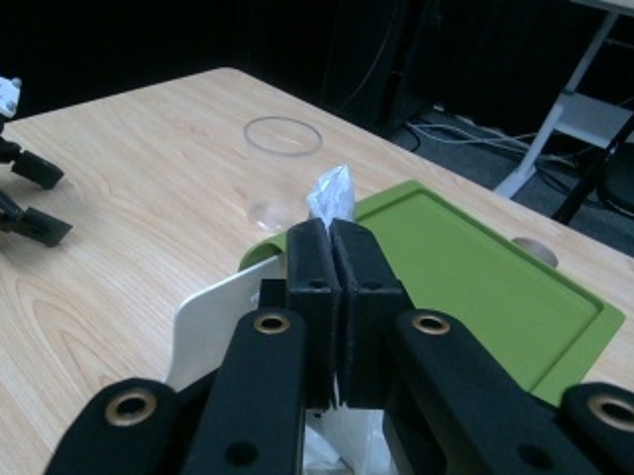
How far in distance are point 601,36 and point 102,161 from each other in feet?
5.722

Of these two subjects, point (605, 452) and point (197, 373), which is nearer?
point (605, 452)

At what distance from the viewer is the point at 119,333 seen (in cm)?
30.3

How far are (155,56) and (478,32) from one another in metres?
1.454

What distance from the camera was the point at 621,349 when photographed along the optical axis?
389 millimetres

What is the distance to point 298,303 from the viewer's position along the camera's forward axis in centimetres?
8.0

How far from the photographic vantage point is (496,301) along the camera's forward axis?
223 mm

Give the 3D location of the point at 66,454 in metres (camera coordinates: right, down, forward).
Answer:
(-0.029, 0.025, 0.047)

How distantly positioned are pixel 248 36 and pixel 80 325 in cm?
135.9

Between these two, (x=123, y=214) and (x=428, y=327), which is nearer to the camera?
(x=428, y=327)

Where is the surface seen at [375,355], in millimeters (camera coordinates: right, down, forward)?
(11, 22, 81)

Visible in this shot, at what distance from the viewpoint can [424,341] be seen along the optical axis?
69 mm

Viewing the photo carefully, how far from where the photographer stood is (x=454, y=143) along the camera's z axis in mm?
2079

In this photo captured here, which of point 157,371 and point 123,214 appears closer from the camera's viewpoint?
point 157,371

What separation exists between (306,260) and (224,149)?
460mm

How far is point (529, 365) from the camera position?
0.196m

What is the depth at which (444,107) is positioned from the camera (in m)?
2.276
